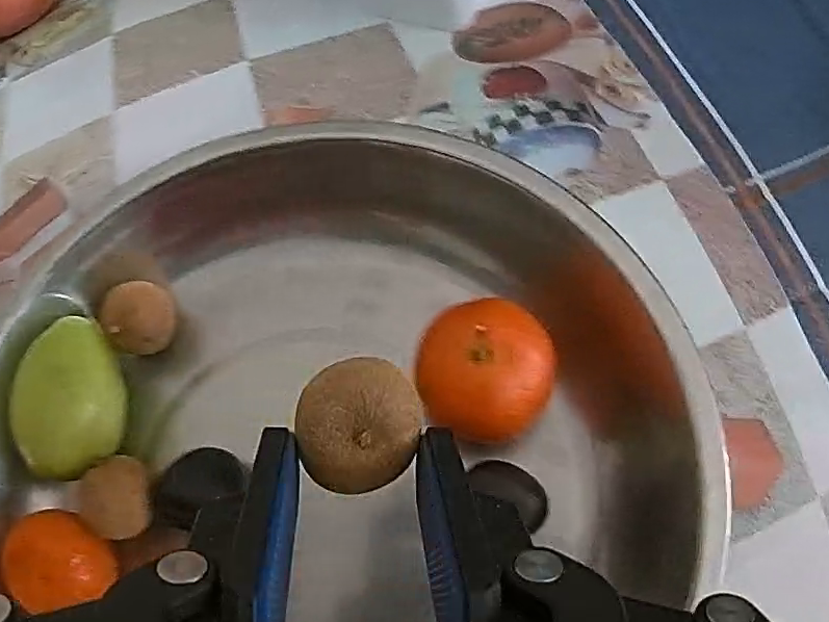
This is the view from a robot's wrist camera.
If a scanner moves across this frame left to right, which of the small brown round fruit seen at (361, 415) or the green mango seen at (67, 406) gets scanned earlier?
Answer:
the green mango
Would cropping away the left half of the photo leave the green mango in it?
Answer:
no
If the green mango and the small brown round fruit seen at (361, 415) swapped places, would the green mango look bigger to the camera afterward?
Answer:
yes
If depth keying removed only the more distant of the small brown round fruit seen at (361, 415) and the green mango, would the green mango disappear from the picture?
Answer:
yes
